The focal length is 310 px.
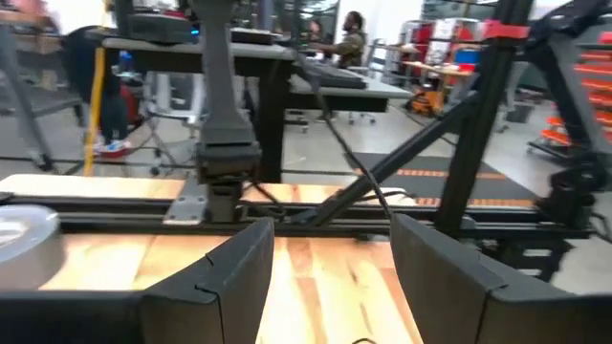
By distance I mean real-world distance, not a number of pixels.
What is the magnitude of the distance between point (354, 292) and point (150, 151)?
257.9 cm

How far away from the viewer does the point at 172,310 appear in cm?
3.9

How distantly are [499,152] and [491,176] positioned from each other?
3.191 ft

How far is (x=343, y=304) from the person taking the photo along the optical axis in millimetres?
366

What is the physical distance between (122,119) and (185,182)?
7.464ft

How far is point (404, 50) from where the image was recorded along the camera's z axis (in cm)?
491.8

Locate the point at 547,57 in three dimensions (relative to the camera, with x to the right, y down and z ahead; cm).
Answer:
(44.0, -21.6, 56.4)

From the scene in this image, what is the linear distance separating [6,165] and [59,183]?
2.22 meters

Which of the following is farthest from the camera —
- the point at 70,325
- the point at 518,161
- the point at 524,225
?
the point at 518,161

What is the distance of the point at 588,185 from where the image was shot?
1.697 feet

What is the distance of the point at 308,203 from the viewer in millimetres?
527

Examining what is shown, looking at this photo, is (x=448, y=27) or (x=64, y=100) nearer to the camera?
(x=64, y=100)

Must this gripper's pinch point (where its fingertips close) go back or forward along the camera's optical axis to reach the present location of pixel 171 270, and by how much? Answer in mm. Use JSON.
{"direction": "forward", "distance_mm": 277}

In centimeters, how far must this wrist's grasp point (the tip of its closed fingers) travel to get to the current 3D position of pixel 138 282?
34.8

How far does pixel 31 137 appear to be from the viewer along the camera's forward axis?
6.986 feet

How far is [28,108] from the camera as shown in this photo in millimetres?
2080

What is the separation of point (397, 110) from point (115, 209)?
5.35m

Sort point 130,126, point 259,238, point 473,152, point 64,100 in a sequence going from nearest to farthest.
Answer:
point 259,238
point 473,152
point 64,100
point 130,126

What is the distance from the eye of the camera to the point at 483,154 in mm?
459

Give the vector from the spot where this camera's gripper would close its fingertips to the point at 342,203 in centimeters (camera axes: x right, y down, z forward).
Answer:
(4.2, 2.3, 36.0)

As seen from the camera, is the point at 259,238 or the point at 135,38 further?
the point at 135,38

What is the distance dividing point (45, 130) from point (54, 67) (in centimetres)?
56.3

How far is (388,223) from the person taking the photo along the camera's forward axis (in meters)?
0.51

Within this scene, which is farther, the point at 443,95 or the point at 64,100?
the point at 443,95

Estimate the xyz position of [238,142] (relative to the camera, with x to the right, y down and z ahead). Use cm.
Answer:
(-9.4, -4.3, 41.8)

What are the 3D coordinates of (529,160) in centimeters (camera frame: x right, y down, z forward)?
(252.3, -17.0, 350.5)

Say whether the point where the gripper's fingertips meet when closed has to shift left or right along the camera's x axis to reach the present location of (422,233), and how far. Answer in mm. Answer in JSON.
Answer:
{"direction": "right", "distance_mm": 22}
